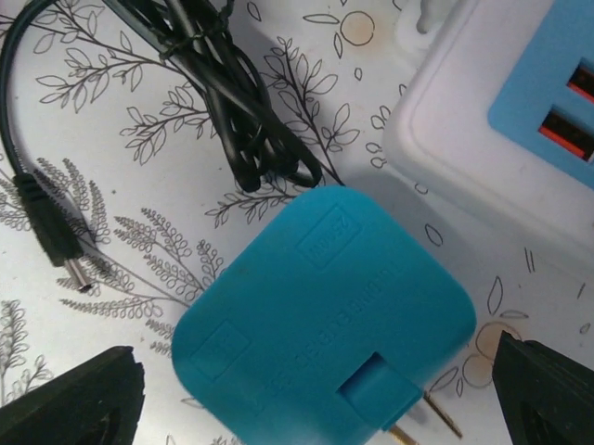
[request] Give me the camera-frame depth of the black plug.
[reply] 10.5cm
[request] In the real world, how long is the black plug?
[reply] 3.6cm
